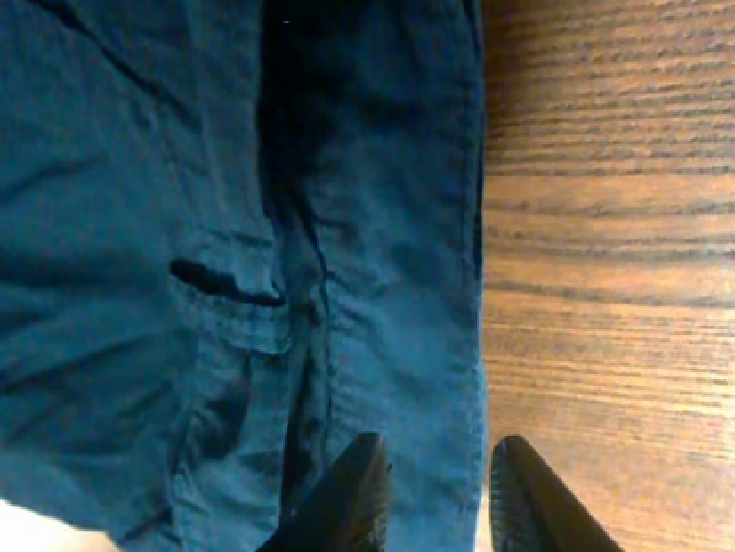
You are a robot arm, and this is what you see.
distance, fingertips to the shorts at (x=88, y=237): 12 centimetres
